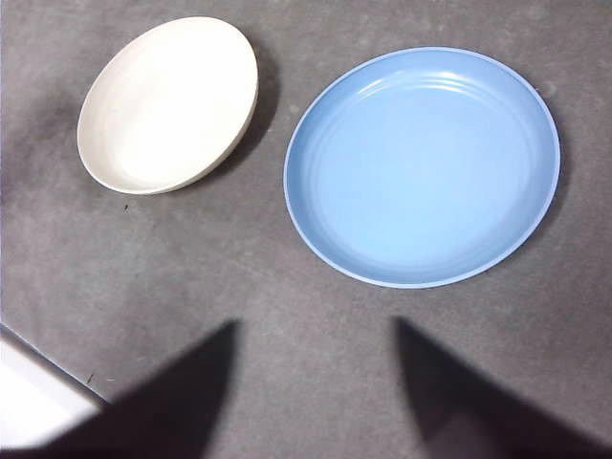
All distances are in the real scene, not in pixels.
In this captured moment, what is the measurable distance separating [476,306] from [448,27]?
24.9 centimetres

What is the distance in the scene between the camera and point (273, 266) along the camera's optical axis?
1.165ft

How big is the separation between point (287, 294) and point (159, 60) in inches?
11.65

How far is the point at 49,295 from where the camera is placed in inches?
16.25

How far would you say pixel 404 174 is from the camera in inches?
13.53

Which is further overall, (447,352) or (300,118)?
(300,118)

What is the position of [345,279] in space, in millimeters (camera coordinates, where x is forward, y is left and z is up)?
(334, -25, -40)

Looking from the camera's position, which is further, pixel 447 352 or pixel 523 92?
pixel 523 92

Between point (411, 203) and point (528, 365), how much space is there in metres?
0.136

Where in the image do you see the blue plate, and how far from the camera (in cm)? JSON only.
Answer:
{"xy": [421, 164], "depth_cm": 34.2}

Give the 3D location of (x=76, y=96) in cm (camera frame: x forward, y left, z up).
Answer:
(50.7, 27.7, 15.5)

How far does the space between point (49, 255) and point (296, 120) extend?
280 millimetres

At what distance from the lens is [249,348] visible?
336mm

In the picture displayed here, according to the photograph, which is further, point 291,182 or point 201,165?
point 201,165

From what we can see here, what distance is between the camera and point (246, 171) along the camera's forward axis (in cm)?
39.6

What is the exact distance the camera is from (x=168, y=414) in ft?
0.250

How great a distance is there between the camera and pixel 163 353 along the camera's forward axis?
0.356 metres

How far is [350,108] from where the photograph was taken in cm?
37.3
